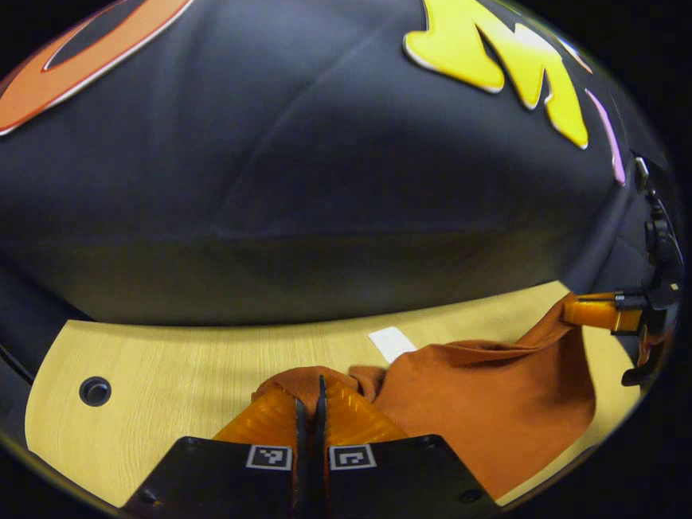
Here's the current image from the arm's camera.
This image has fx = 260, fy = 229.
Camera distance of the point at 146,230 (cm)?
About 16.3 cm
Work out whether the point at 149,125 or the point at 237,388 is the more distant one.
The point at 237,388
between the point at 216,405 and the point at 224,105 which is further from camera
The point at 216,405
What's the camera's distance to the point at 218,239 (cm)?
About 19.0 cm
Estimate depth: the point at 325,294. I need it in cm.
About 27.4 cm
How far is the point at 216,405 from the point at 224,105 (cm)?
About 31.3 cm
